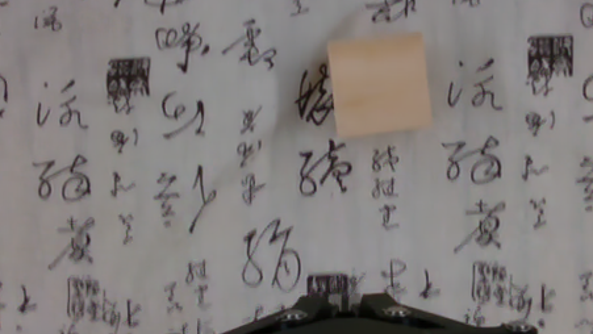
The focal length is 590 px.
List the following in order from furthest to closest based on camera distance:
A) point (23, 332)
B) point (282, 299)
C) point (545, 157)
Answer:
1. point (23, 332)
2. point (282, 299)
3. point (545, 157)

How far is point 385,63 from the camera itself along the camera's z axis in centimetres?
36.7

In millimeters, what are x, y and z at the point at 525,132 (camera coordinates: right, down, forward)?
(162, -25, 408)

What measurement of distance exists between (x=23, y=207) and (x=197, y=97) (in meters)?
0.15

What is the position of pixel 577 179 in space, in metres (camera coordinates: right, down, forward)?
(0.199, 0.009, 0.406)

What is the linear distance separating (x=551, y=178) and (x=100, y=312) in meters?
0.34

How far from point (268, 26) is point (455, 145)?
0.16 m

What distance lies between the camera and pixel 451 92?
414 mm

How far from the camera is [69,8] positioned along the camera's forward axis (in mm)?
446

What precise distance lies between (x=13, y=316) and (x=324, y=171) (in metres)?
0.26

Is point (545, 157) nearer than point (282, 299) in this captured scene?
Yes

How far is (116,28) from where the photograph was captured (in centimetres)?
44.4

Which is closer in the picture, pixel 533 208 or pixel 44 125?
pixel 533 208

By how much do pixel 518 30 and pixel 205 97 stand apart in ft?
0.75

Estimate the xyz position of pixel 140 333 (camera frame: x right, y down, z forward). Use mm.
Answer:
(-114, 122, 453)

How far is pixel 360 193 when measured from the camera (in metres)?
0.43

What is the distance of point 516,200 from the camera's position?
41.2 cm

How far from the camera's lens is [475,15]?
408 mm

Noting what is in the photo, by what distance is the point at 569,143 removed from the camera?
0.41 meters

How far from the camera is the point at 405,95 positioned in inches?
14.47

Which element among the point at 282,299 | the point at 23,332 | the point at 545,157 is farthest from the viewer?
the point at 23,332

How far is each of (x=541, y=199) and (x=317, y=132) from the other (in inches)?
6.56

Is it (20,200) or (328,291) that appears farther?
(20,200)
